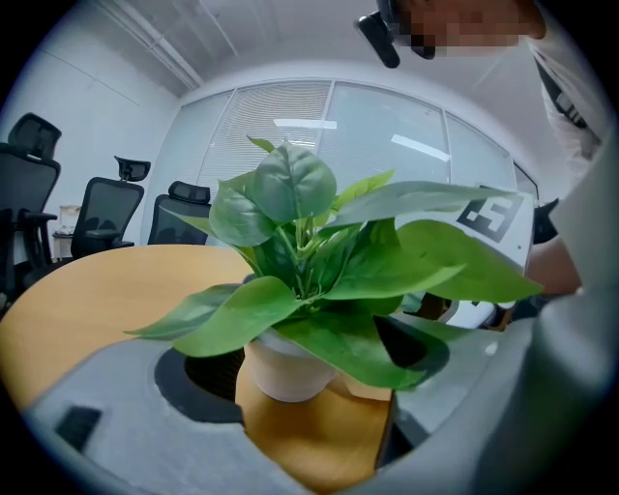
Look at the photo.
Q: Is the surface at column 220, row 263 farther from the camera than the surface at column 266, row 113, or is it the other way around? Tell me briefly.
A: I'd go with the surface at column 266, row 113.
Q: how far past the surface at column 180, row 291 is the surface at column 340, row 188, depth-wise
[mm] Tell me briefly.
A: The surface at column 340, row 188 is 782 mm farther back.
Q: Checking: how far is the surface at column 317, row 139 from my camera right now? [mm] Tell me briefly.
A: I'd estimate 1014 mm.
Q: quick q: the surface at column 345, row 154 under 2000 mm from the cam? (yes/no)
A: Yes.
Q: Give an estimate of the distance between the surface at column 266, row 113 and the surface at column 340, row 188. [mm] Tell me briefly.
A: My estimate is 1056 mm.
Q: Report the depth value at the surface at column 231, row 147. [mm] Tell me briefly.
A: Its depth is about 1124 mm.
